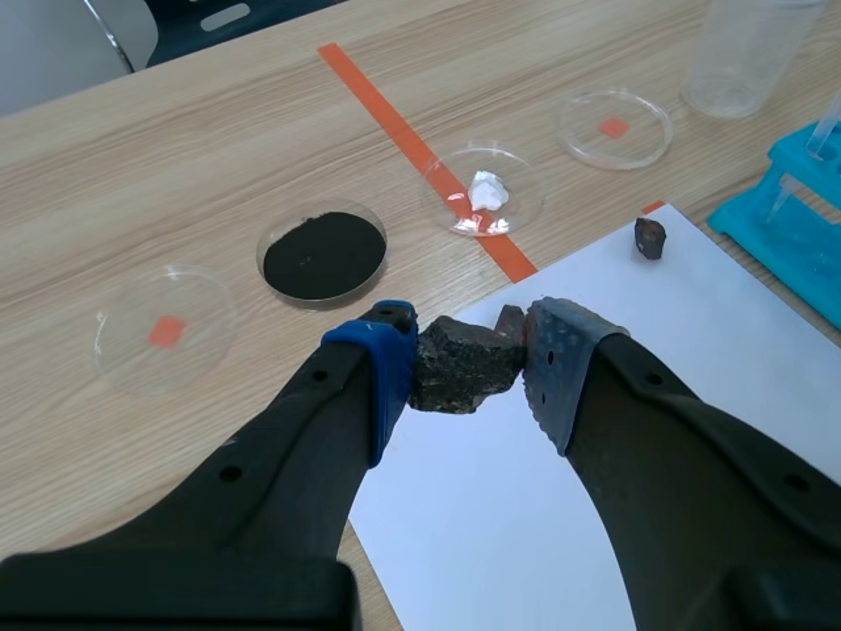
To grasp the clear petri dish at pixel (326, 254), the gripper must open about 4 in.
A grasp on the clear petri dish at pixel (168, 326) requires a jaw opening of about 4 in.
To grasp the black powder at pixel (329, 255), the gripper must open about 3 in.
